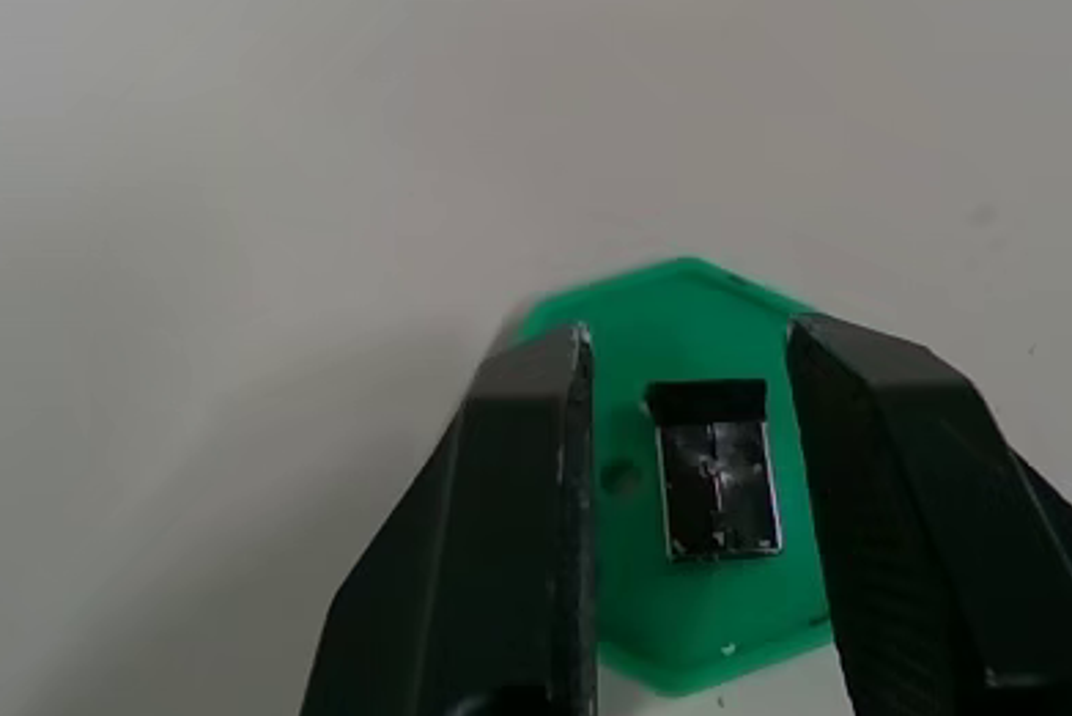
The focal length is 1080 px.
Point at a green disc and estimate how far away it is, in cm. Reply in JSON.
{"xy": [678, 621], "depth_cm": 10.8}
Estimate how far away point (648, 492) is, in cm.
11.4
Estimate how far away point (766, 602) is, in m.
0.11
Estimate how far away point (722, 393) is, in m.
0.12
